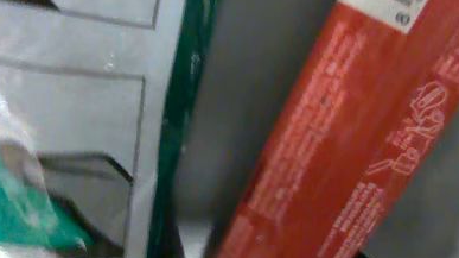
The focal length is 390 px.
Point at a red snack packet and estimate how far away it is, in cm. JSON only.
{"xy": [409, 41], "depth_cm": 6.2}
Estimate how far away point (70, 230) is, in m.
0.080
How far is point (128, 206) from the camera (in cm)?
8.0
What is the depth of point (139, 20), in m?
0.066
